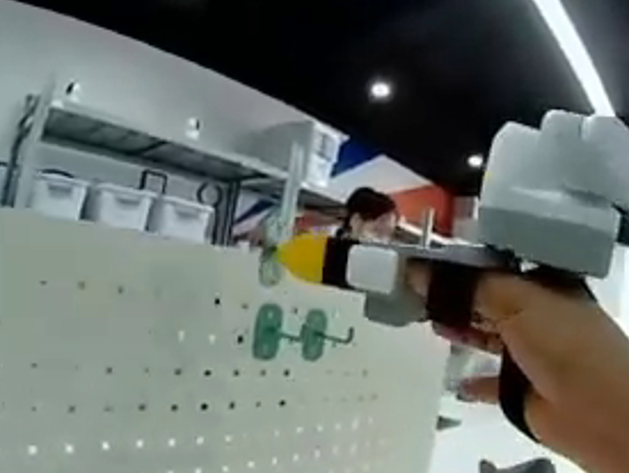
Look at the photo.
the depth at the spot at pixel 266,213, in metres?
about 3.425m
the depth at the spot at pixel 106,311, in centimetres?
about 28.1cm
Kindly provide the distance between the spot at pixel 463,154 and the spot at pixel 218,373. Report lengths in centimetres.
about 486.9cm
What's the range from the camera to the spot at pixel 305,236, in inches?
about 10.7in
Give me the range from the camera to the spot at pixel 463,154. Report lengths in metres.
about 4.835m
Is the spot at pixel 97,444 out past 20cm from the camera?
yes
